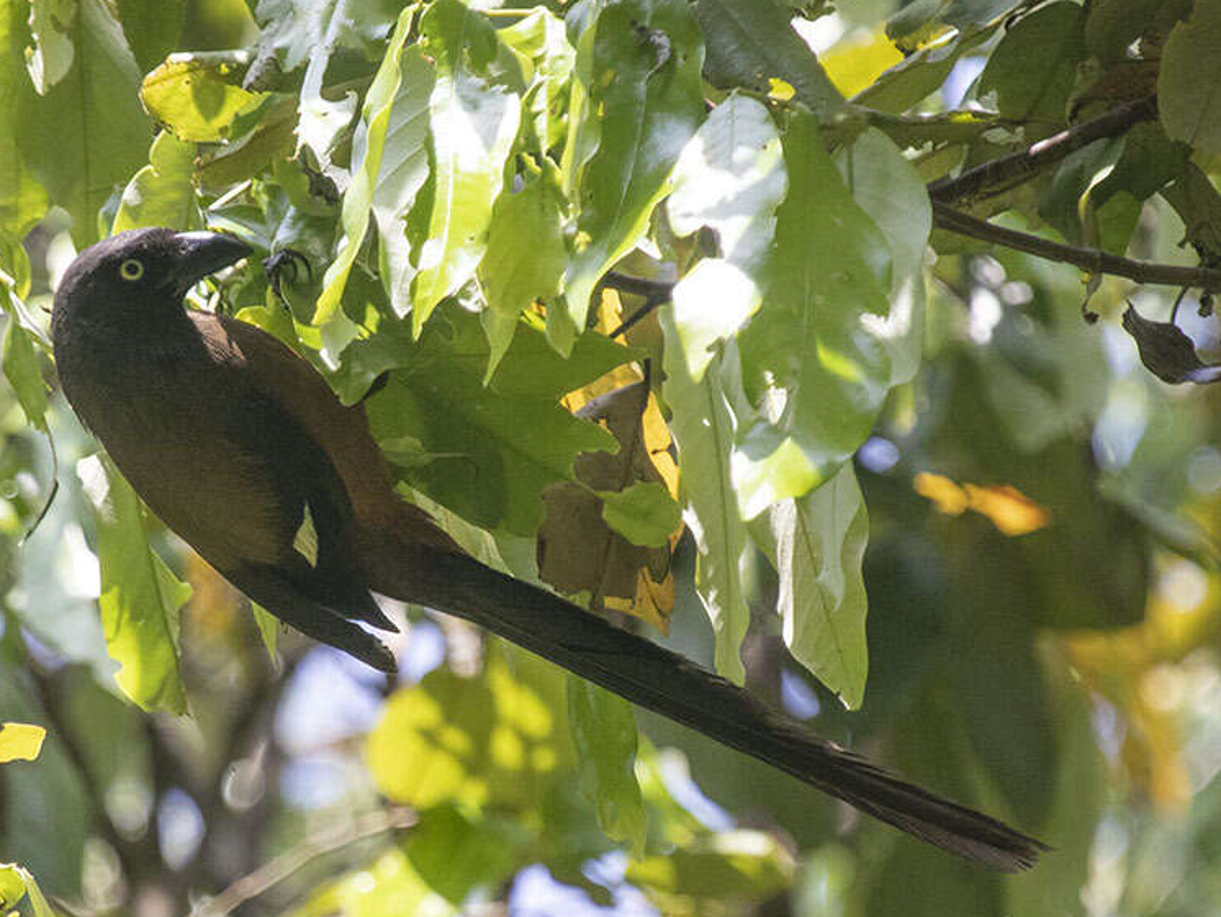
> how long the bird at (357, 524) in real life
My estimate is 0.328 m.
